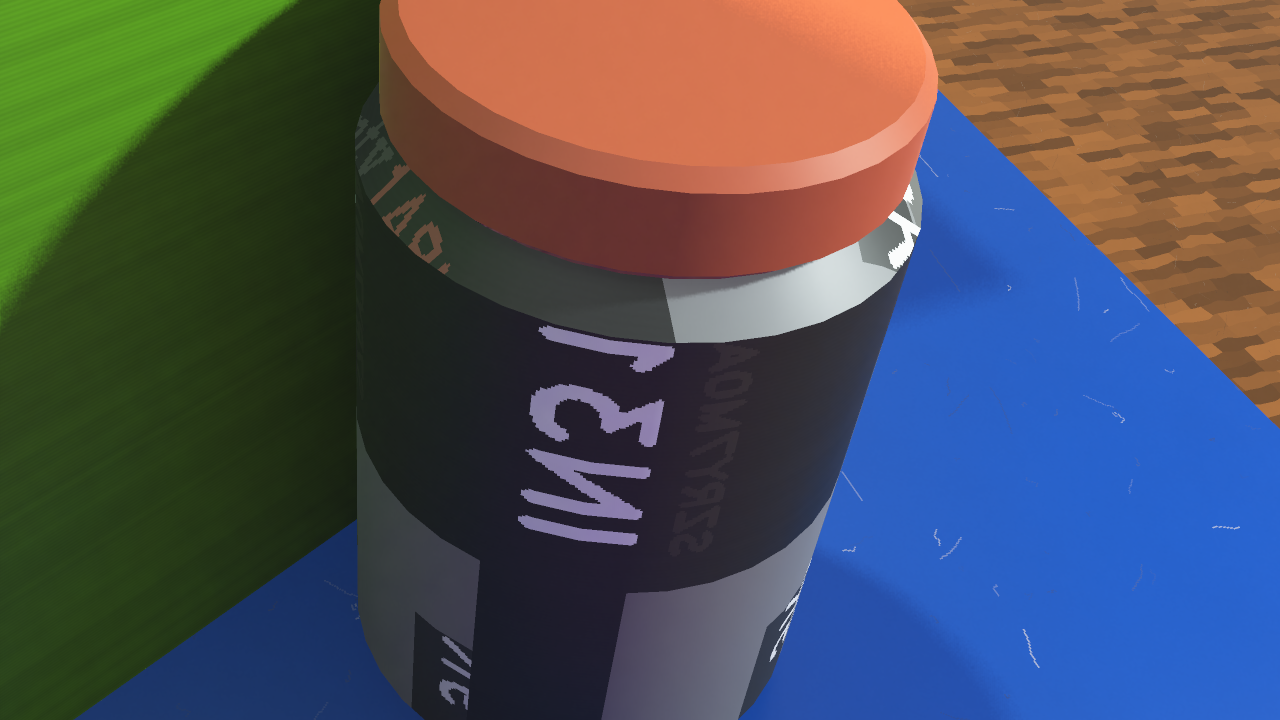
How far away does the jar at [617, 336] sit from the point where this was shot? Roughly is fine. about 15 cm
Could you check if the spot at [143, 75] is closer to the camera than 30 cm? yes
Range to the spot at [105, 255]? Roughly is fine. about 17 cm
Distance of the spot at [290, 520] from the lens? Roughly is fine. about 23 cm
